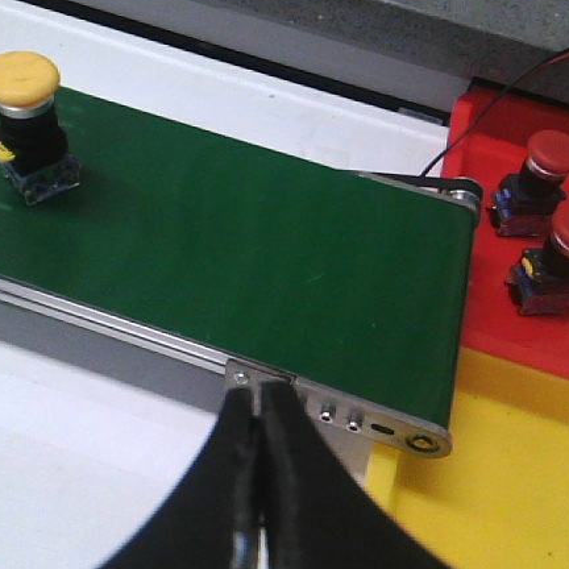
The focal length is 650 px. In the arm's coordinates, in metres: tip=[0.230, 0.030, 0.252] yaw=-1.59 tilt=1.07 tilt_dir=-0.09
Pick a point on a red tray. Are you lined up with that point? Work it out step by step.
Red tray: at (522, 341)
Going straight down, the gripper lands: below the picture
Error right in the picture ≈ 0.198 m
Error up in the picture ≈ 0.184 m
Picture right, in the arm's axes = (cos(yaw), sin(yaw)) = (cos(-1.59), sin(-1.59)) = (-0.019, -1.000)
Picture up, in the arm's axes = (-sin(yaw), cos(yaw)) = (1.000, -0.019)
Move = error right × picture right + error up × picture up = 0.198 × (-0.019, -1.000) + 0.184 × (1.000, -0.019) = (0.180, -0.201) m
Goal = tip + move = (0.230, 0.030) + (0.180, -0.201) = (0.410, -0.171) m
Distance to move = √(0.180² + (-0.201)²) = 0.270 m
Lined up (within 0.02 m)? 0.270 ≥ 0.02, so no
